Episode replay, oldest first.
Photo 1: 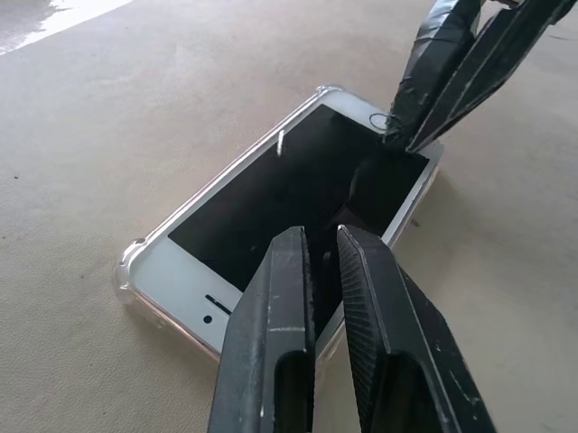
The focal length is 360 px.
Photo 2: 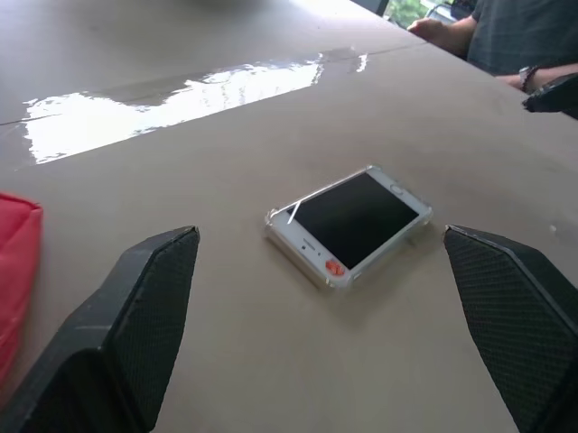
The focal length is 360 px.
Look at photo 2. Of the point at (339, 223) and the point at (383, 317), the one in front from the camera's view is the point at (383, 317).
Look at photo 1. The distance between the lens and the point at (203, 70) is 0.16 m.
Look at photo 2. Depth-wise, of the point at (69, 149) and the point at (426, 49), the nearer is the point at (69, 149).
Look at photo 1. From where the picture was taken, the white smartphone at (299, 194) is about 0.13 m away.
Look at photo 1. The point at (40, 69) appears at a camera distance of 0.14 m.
